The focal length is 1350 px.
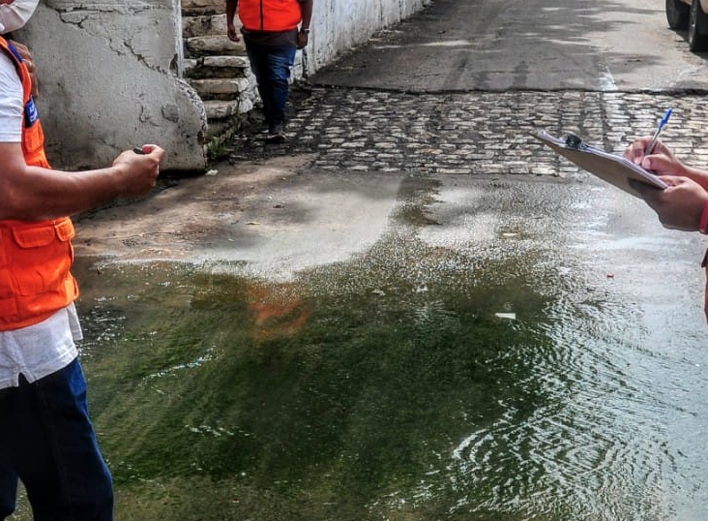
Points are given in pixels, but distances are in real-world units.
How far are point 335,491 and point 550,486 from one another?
2.42 ft

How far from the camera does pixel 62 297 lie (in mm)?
3063

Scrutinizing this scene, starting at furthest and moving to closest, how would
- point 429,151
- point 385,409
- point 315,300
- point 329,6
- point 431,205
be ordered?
point 329,6 > point 429,151 > point 431,205 > point 315,300 > point 385,409

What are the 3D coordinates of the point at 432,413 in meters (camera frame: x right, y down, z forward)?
(0.31, 0.60, 5.28)

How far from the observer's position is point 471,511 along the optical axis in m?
4.40

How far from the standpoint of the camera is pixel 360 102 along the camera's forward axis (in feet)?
43.4

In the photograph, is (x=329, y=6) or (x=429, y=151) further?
(x=329, y=6)

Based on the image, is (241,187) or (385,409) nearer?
(385,409)

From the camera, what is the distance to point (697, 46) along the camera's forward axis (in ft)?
54.3

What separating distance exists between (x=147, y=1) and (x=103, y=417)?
209 inches

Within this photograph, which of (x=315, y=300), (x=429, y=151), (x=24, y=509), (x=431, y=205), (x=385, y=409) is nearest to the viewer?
(x=24, y=509)

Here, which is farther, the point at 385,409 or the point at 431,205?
the point at 431,205

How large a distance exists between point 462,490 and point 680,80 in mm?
10252

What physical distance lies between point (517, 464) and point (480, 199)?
182 inches

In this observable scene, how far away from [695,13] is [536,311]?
10.7 metres

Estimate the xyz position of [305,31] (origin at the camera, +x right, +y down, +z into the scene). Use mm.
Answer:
(-430, -1995, 11921)

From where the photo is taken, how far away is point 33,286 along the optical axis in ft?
9.76

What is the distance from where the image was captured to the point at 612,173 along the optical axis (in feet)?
10.00

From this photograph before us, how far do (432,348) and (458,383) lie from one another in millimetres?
515

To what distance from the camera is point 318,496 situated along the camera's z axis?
4515 mm

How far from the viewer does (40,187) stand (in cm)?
284

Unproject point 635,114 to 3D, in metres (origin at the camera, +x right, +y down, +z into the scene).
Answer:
(2.50, -1.29, 12.18)

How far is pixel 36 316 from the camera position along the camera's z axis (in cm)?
297
